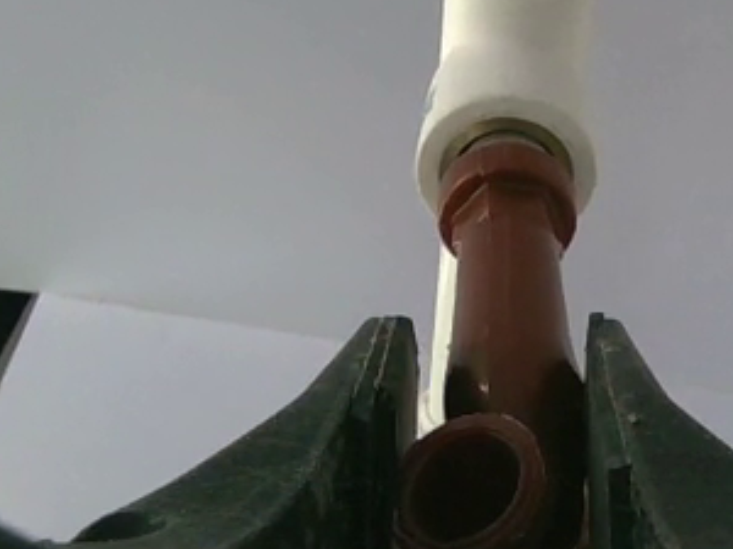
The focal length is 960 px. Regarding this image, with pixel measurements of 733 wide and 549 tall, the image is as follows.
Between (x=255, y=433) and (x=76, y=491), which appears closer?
(x=255, y=433)

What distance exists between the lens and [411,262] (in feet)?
2.795

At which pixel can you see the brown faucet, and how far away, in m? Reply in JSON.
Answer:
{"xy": [502, 247], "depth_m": 0.160}

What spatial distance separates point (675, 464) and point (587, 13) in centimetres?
13.9

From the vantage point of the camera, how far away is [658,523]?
0.071m

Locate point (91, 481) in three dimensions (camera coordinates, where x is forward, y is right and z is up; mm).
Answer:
(982, -257, -197)

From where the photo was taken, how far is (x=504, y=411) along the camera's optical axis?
0.431 feet

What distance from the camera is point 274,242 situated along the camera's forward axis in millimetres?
873

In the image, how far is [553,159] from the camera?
18.1cm

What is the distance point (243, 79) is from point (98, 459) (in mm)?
478

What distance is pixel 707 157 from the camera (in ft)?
2.169

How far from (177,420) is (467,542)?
91.5cm

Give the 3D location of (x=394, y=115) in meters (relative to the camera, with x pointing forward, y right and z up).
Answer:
(0.670, 0.020, 0.111)

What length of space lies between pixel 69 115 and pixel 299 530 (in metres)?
0.732

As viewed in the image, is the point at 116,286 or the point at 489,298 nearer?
the point at 489,298

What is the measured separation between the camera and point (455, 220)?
178 millimetres

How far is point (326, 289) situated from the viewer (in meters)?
0.932

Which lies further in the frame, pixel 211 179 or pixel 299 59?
pixel 211 179
